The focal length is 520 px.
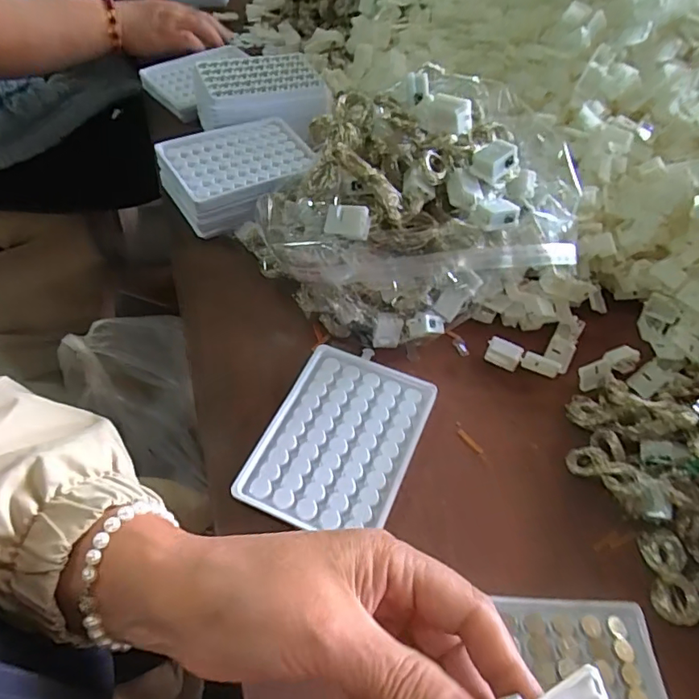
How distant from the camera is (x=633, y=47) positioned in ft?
1.600

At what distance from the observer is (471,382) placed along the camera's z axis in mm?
404

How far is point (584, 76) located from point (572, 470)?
1.159 feet

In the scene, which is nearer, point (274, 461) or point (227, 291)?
point (274, 461)

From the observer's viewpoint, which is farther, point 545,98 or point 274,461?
point 545,98

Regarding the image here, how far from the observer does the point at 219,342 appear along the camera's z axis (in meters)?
0.414

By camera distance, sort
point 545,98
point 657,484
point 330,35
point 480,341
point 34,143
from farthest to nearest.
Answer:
1. point 34,143
2. point 330,35
3. point 545,98
4. point 480,341
5. point 657,484

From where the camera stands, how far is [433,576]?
21.3 centimetres

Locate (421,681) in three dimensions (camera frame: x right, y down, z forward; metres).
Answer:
(0.025, 0.117, 0.184)

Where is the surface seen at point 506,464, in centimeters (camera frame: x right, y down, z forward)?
(10.8, 7.9, 36.0)

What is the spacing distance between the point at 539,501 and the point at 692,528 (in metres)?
0.088

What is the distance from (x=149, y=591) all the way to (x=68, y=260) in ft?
3.127

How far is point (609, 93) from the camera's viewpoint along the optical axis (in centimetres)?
46.6

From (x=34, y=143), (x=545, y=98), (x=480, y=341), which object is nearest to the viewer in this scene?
(x=480, y=341)

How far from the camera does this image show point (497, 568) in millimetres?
317

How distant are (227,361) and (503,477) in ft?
0.721

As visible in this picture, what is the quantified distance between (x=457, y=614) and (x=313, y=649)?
2.32 inches

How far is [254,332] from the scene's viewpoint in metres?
0.415

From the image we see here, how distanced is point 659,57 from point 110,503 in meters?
0.572

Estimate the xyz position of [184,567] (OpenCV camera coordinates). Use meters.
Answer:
(-0.065, 0.086, 0.205)

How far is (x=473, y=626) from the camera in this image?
0.204 m

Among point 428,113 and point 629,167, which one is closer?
point 428,113

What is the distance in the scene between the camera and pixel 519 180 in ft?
1.194
